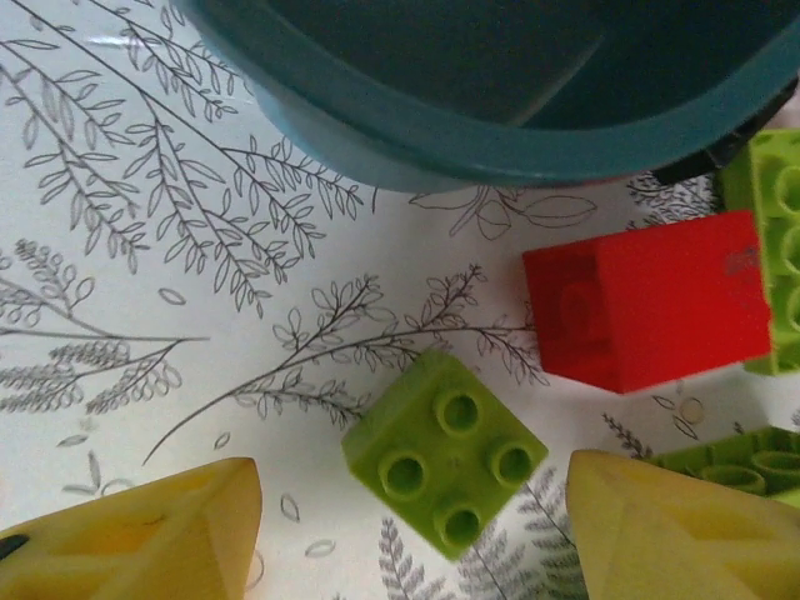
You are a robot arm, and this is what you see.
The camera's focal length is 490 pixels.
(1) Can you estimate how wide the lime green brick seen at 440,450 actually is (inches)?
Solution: Approx. 1.3 inches
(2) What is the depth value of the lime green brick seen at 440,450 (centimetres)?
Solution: Approx. 9.5 centimetres
